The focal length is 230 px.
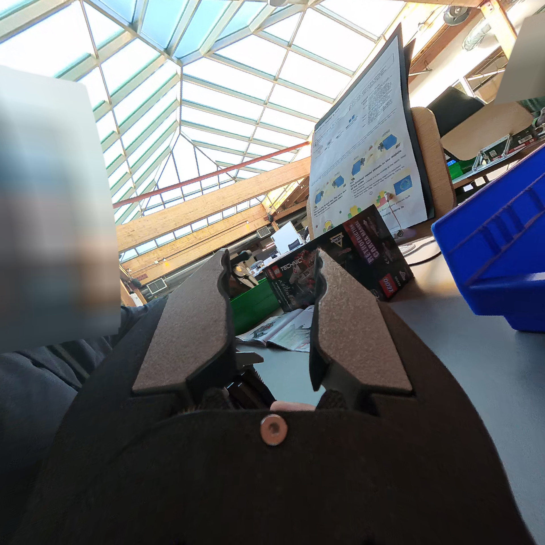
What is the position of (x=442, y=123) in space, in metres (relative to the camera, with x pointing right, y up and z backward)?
(0.974, 0.853, -1.313)

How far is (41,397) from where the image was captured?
0.239m

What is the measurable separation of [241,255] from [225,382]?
0.749m

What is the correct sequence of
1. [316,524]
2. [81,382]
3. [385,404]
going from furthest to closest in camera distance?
[81,382] > [385,404] > [316,524]

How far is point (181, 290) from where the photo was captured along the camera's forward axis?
3.84 inches

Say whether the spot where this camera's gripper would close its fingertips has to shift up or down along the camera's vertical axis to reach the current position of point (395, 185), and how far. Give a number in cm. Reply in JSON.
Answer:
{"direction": "up", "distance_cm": 14.6}

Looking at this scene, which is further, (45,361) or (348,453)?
(45,361)

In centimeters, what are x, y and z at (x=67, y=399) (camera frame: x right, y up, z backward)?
(-23.0, -14.3, -25.8)

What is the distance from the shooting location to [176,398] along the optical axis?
0.198 feet

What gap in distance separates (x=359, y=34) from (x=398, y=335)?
7241 millimetres

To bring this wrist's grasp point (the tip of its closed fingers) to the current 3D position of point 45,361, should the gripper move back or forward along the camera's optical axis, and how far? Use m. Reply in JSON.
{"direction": "forward", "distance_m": 0.124}

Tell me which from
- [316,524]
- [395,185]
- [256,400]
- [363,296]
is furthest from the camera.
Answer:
[395,185]

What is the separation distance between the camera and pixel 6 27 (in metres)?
2.600

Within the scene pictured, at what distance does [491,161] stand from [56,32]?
17.114 ft

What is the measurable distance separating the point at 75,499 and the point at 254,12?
6.962 metres

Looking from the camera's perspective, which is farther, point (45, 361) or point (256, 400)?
point (45, 361)

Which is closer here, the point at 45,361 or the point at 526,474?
the point at 526,474

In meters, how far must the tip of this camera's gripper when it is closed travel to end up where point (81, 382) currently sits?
0.356

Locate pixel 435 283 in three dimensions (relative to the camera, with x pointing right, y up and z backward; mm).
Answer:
(231, -15, -323)

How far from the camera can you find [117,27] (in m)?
3.748

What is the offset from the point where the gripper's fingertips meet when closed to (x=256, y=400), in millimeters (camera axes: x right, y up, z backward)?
(-14, -124, -44)

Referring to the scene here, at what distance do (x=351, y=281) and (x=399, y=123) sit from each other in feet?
1.515

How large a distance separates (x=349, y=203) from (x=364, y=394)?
516 mm

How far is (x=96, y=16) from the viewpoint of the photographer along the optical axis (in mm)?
3345

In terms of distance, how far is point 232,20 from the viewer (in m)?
4.770

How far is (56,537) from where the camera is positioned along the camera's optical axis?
37 millimetres

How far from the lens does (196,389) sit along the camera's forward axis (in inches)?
2.54
